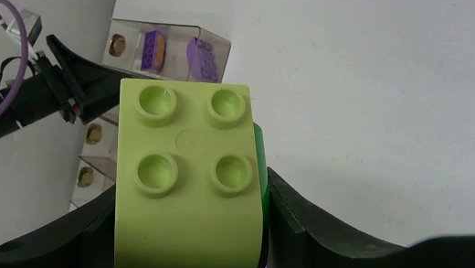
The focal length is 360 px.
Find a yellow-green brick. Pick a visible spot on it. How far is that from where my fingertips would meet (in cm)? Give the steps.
Where the fingertips would meet: at (203, 175), depth ≈ 14.9 cm
Yellow-green brick: at (187, 181), depth ≈ 10.1 cm
Ahead = object depth - fingertip depth = 10.1 - 14.9 = -4.8 cm
Right of the fingertips ≈ -0.3 cm
Down from the fingertips ≈ -0.5 cm
Total distance = sqrt(ahead^2 + right^2 + down^2) = sqrt((-4.8)^2 + (-0.3)^2 + (-0.5)^2) = 4.8 cm
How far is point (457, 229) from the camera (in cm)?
28.7
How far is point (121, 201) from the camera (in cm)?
9.5
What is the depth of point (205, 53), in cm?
45.8
